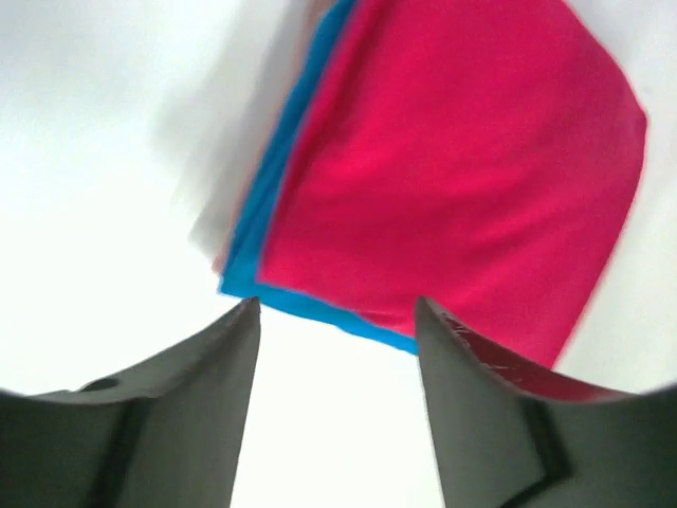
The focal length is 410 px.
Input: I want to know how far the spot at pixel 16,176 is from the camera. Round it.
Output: 20 cm.
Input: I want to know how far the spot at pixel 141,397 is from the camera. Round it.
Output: 6 cm.
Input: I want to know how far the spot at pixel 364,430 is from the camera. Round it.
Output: 31 cm.
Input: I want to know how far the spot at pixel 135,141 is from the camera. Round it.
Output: 21 cm.
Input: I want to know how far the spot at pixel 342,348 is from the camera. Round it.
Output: 29 cm.
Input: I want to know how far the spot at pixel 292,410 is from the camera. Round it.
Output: 28 cm.
